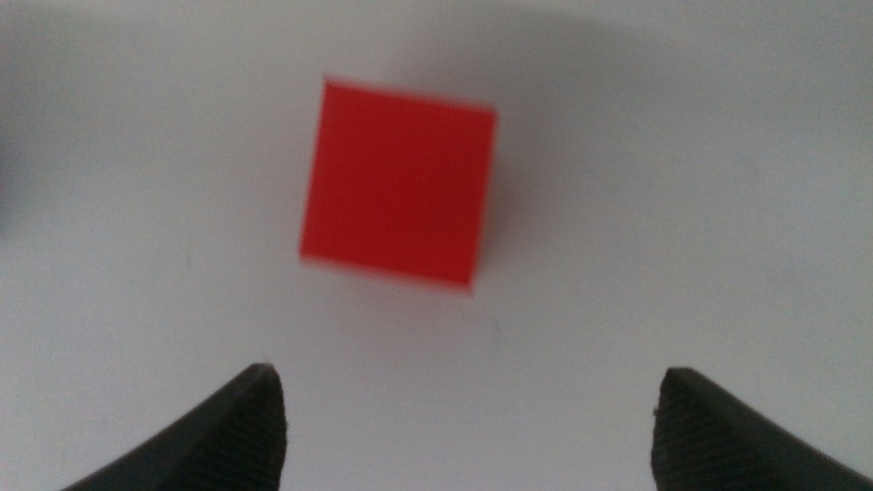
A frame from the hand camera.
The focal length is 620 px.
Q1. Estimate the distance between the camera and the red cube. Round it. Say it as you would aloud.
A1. Seventeen centimetres

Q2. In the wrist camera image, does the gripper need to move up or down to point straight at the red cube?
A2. Up

